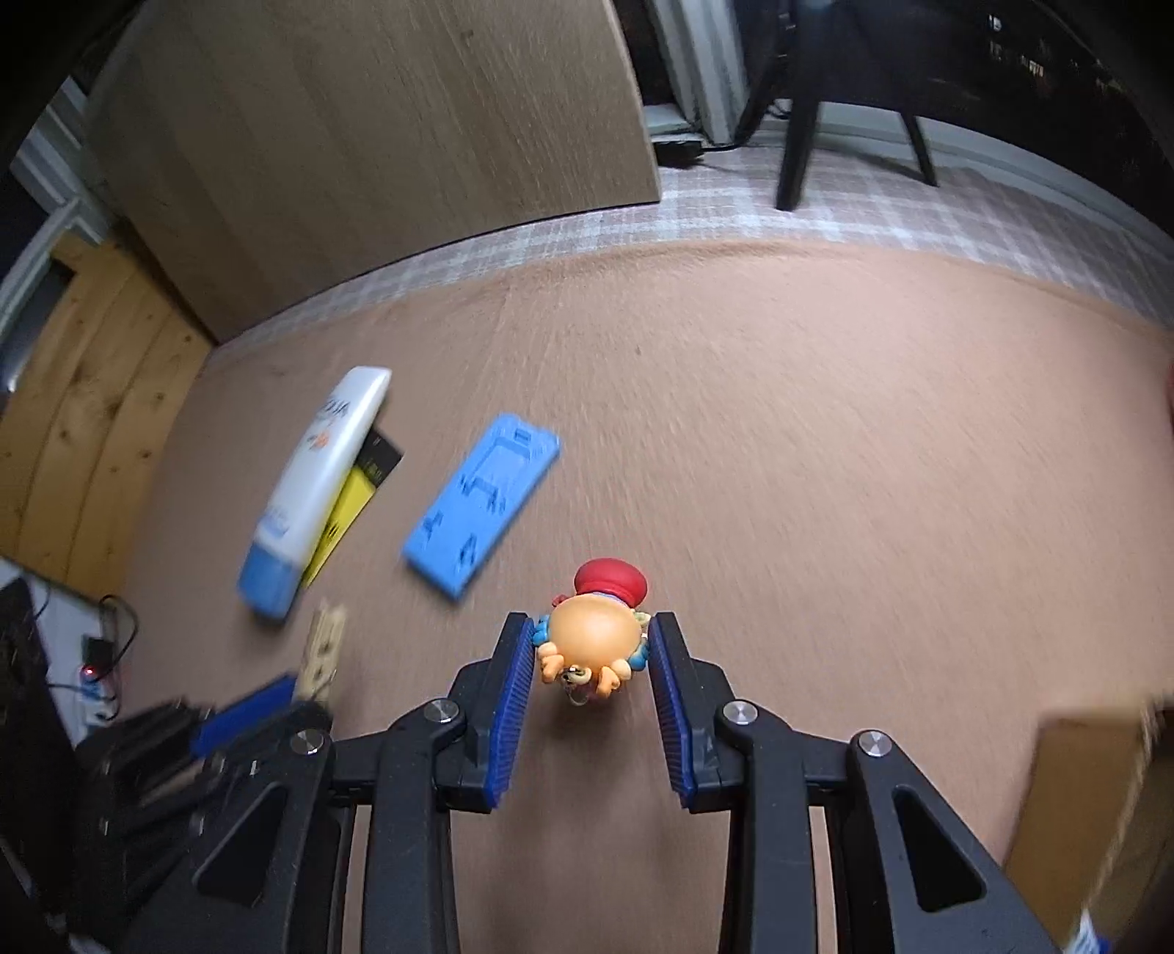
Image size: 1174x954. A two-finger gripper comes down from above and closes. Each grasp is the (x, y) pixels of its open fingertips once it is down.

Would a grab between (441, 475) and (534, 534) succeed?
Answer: Yes

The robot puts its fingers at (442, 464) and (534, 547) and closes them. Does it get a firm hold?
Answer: Yes

